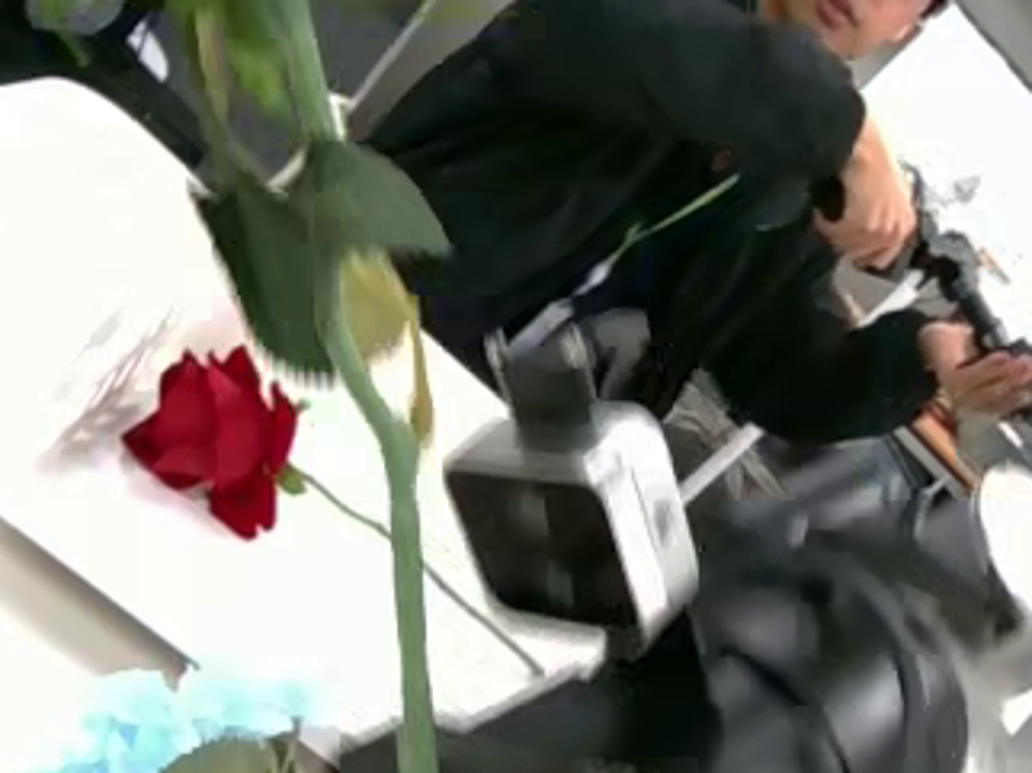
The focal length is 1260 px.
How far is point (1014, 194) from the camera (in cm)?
286.6
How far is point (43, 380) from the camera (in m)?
0.658
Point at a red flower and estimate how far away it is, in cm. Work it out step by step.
Location: (219, 424)
Opposite edges: (162, 386), (284, 470)
Span in pixels = √((284 − 162)² + (470 − 386)²) = 148 px
Real span ≈ 7.6 cm
Distance from the camera = focal length × real span / span in pixels = 1260 × 7.6 / 148 = 64.7 cm
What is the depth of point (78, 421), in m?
0.647
